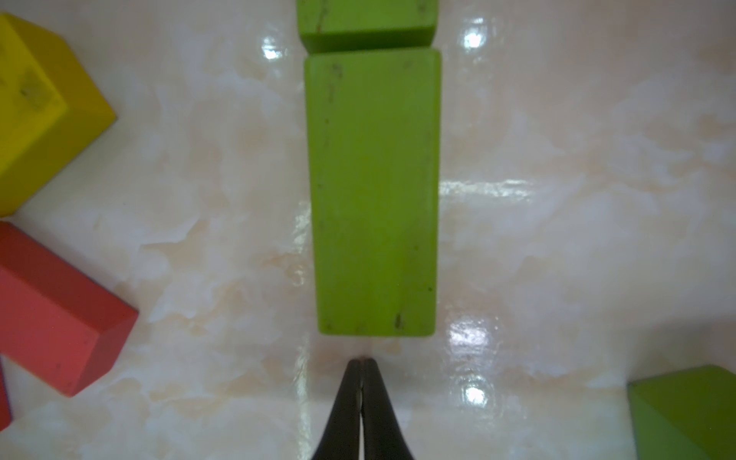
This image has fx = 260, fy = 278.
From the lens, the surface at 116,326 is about 9.3 centimeters away.
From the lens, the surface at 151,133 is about 8.9 centimeters away.
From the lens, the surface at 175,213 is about 9.3 centimeters away.
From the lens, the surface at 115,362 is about 10.5 centimeters away.
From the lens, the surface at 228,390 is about 10.4 centimeters away.
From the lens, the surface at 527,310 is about 8.9 centimeters away.
